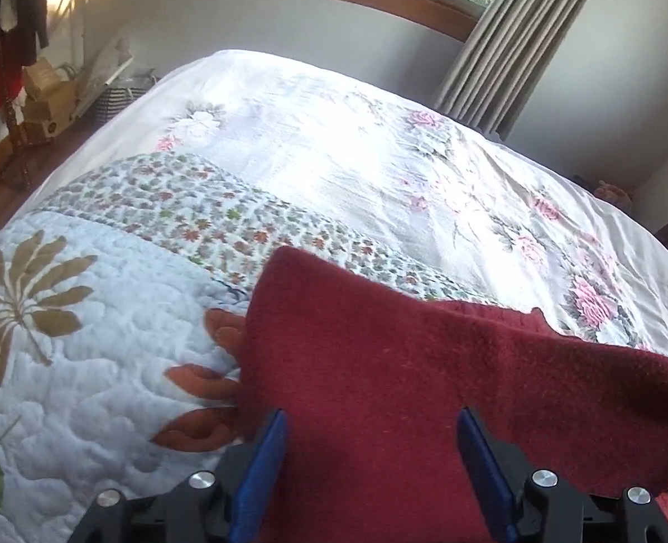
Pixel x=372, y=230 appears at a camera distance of 0.607 meters.
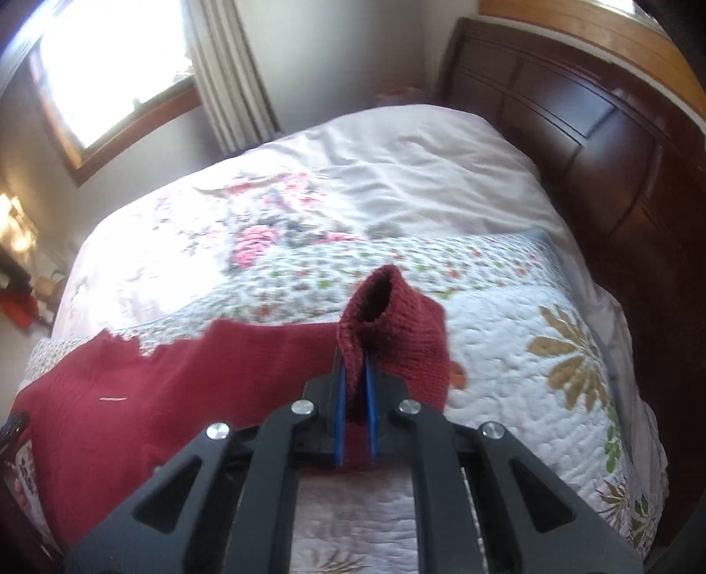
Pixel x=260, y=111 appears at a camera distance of 1.205 meters.
